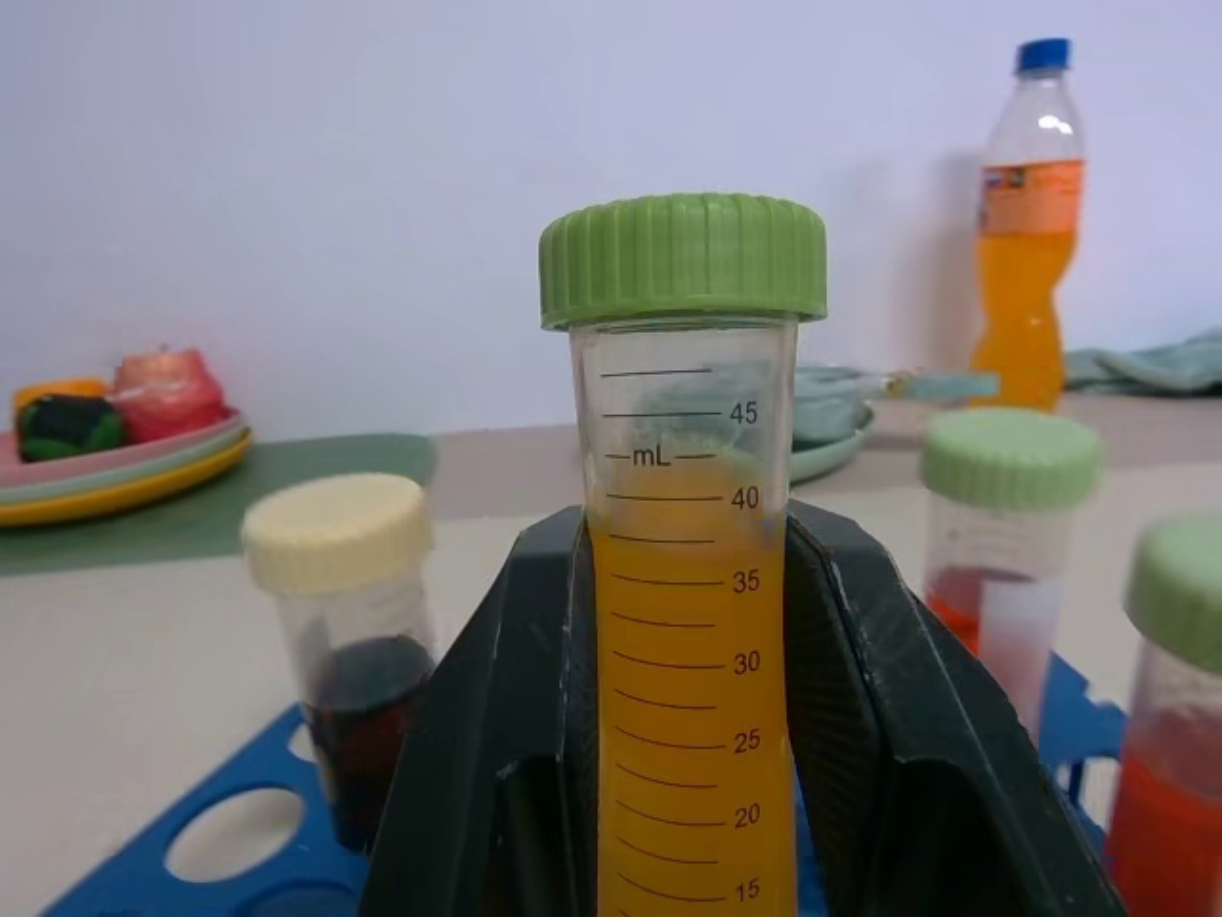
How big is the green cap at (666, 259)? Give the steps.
Real span ~ 3.2 cm
Endpoints: (541, 264), (825, 253)
Span in the image = sqrt((825 - 541)**2 + (264 - 253)**2) = 284 px
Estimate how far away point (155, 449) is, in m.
0.475
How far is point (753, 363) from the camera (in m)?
0.083
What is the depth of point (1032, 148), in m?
0.486
